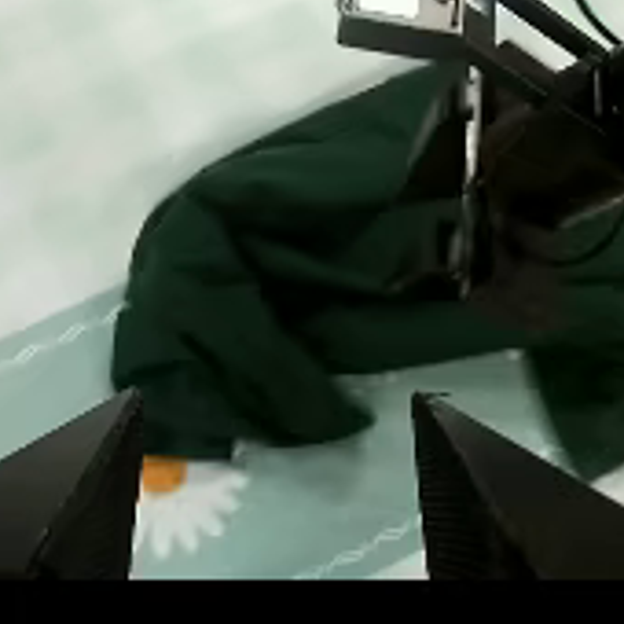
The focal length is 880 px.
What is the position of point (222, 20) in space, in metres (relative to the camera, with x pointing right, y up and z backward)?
(-0.070, 0.229, -0.684)

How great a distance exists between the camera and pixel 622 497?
0.647 meters

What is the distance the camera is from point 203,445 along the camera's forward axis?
1.998ft

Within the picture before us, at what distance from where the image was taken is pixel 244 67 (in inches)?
26.70

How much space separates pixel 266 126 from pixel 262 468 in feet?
0.841

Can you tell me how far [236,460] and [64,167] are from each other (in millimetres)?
249

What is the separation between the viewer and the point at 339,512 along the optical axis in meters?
0.616

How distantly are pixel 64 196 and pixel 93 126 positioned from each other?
59mm

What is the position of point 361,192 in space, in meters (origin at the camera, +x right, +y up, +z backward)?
(0.035, 0.084, -0.618)

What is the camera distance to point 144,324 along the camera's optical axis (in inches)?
23.96

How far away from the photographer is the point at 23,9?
66.4cm

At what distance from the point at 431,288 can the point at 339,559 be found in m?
0.197

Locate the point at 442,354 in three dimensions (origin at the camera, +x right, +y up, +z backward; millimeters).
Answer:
(93, -30, -635)

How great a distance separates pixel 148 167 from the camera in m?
0.652

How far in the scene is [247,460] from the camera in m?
0.615

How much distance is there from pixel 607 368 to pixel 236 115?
337 mm

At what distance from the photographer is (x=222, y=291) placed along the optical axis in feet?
2.008

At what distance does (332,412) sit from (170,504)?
0.127 m
